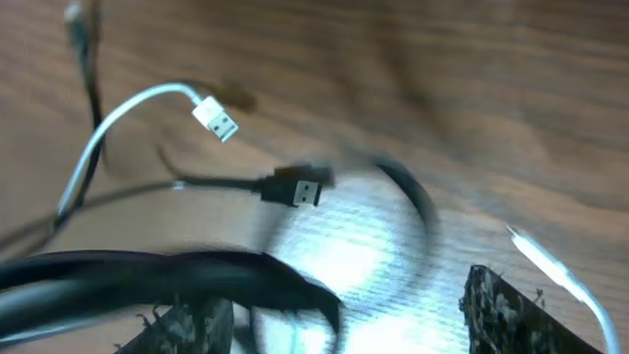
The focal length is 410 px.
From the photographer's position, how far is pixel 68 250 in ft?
0.978

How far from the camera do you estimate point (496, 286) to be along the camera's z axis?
79 mm

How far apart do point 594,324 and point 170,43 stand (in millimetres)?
261

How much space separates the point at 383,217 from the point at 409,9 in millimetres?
101

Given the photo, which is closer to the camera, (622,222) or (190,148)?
(622,222)

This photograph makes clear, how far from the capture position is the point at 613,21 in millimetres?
154

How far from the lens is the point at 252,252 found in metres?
0.239

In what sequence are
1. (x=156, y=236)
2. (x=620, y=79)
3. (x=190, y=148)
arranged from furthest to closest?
(x=156, y=236) > (x=190, y=148) > (x=620, y=79)

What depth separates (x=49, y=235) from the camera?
0.303m

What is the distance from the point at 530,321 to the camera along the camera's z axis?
0.066m

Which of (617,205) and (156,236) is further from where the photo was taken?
(156,236)

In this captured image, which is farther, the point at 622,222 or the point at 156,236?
the point at 156,236

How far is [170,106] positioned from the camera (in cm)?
24.4

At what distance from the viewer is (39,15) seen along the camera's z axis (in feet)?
0.893

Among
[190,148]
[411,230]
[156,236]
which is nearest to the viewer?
[411,230]

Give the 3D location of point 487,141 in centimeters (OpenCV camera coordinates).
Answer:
(7.9, -1.6, 18.0)

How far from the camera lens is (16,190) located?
308 millimetres

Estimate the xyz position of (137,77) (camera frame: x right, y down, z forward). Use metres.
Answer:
(-0.106, -0.060, 0.250)

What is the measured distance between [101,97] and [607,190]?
283 mm

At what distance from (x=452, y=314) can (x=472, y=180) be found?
69 millimetres

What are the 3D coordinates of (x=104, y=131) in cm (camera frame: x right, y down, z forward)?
(-13.3, -2.9, 26.7)

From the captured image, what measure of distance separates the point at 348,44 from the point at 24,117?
0.781 feet

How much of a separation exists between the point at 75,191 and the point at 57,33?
0.104 meters
